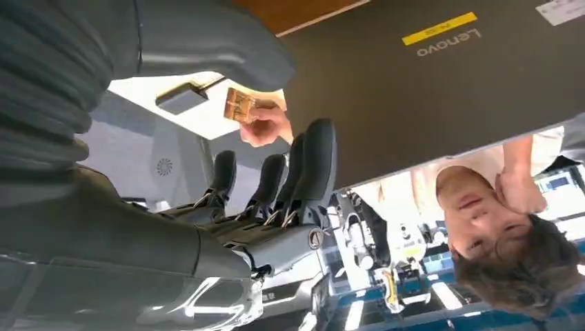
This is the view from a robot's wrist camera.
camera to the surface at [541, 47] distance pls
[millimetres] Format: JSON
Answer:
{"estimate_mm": 274}
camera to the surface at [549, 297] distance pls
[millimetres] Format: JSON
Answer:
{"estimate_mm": 516}
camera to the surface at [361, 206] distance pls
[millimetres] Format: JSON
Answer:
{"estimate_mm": 2117}
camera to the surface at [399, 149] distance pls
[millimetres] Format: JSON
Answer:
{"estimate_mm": 278}
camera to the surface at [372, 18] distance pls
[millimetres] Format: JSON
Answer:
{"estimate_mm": 362}
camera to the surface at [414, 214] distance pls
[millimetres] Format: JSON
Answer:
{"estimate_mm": 836}
